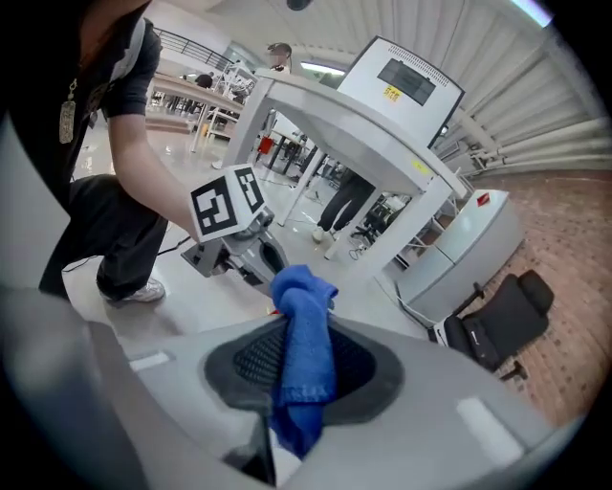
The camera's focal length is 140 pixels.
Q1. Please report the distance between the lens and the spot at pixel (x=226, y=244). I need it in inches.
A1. roughly 5.7 in

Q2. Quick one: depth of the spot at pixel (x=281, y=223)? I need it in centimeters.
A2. roughly 124.3 cm

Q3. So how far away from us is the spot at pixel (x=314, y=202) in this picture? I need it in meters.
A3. roughly 2.432 m

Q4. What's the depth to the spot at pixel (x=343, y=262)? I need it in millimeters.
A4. roughly 1365 mm

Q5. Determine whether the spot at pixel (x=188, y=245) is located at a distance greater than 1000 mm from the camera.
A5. no

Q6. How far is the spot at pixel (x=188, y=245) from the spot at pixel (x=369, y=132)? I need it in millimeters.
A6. roughly 858 mm

